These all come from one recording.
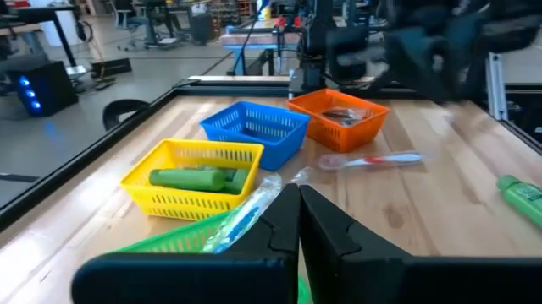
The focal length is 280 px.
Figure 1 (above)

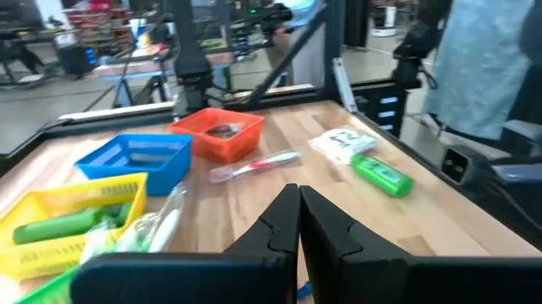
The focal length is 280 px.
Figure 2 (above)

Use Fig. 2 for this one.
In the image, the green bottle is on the right.
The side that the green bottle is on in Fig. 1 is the right.
